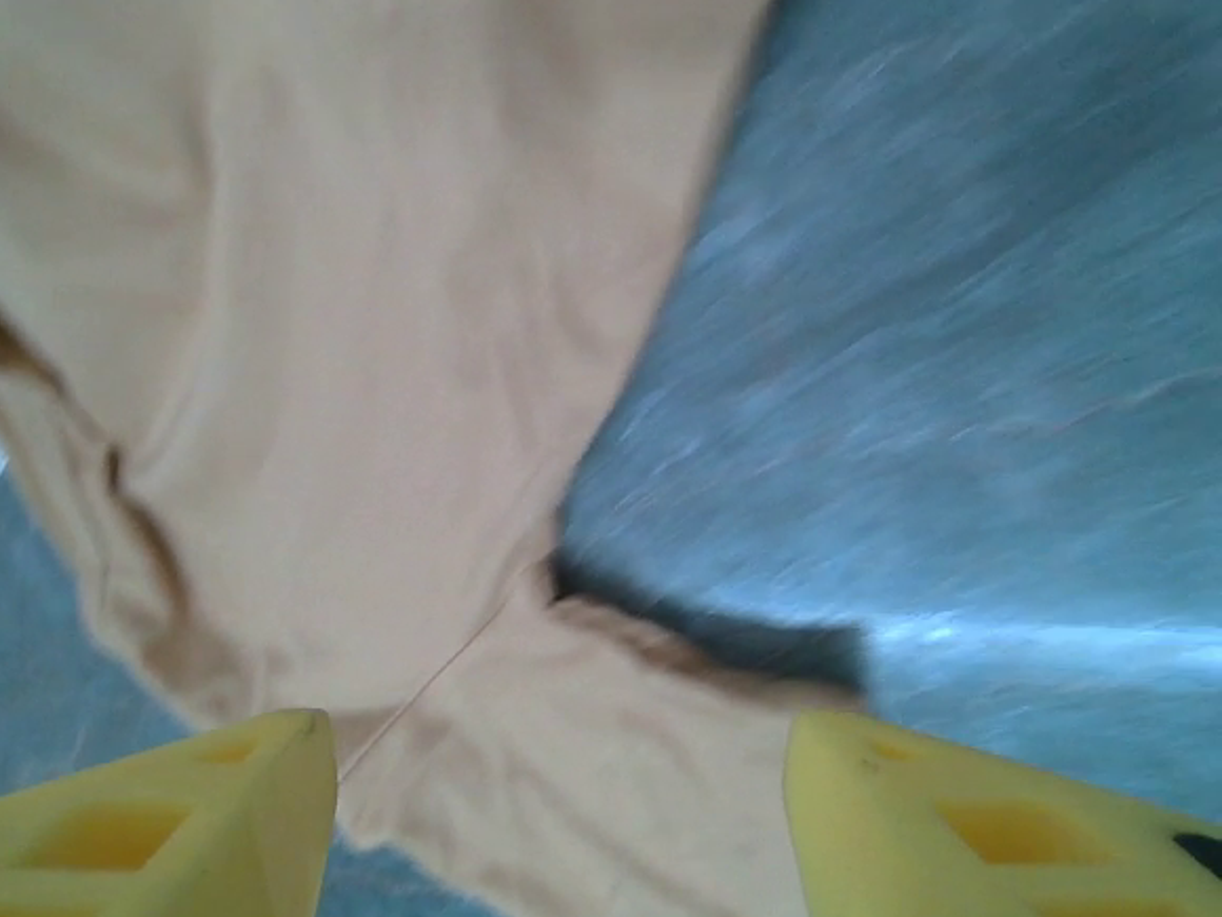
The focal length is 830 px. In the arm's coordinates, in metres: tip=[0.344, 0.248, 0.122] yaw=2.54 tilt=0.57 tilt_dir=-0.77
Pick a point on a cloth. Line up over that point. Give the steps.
Cloth: at (340, 317)
Going straight down, the gripper lands at: (816, 457)
Error right in the picture ~ -0.132 m
Error up in the picture ~ 0.016 m
Picture right, in the arm's axes = (cos(yaw), sin(yaw)) = (cos(2.54), sin(2.54)) = (-0.824, 0.566)
Picture up, in the arm's axes = (-sin(yaw), cos(yaw)) = (-0.566, -0.824)
Move = error right * picture right + error up * picture up = -0.132 * (-0.824, 0.566) + 0.016 * (-0.566, -0.824) = (0.100, -0.088) m
Goal = tip + move = (0.344, 0.248) + (0.100, -0.088) = (0.444, 0.160) m
Length of the move = sqrt(0.100**2 + (-0.088)**2) = 0.133 m
Lined up before moving (within 0.02 m)? 0.133 >= 0.02, so no
